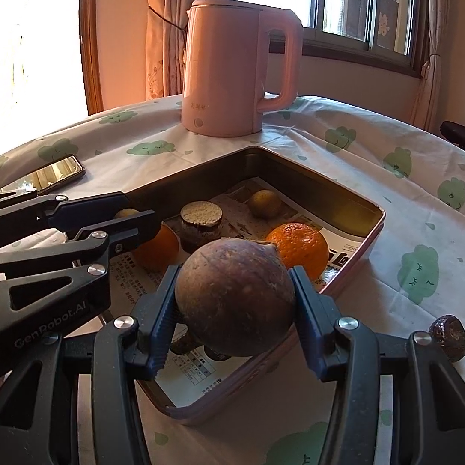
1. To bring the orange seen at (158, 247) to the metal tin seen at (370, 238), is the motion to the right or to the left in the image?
Right
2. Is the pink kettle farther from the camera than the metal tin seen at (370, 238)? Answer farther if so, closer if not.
Farther
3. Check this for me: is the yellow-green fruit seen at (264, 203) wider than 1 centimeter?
Yes
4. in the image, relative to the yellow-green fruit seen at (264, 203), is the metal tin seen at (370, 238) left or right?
Right
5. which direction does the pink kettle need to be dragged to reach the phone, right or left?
Left
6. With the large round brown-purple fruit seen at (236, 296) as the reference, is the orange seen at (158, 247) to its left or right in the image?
Left
